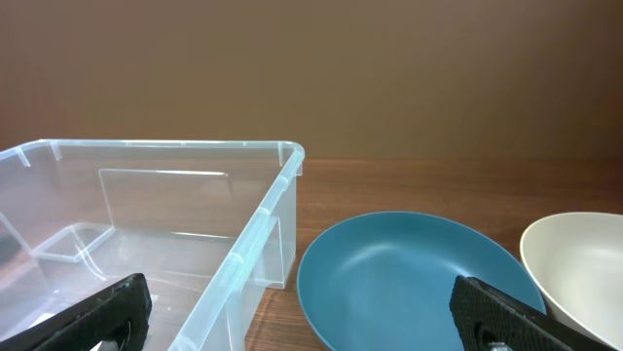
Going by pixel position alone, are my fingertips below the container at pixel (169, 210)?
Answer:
Yes
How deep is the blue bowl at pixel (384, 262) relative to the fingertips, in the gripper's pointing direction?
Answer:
Around 21.3 cm
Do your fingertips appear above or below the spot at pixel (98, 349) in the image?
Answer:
Above
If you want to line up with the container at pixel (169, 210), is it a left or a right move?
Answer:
Left
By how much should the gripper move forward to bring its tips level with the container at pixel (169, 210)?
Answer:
Around 28.8 cm
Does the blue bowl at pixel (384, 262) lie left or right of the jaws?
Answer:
Right
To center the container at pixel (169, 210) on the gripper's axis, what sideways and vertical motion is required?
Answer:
18.7 cm to the left and 14.6 cm down
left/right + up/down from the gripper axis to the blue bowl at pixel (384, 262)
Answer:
8.4 cm to the right and 16.9 cm down
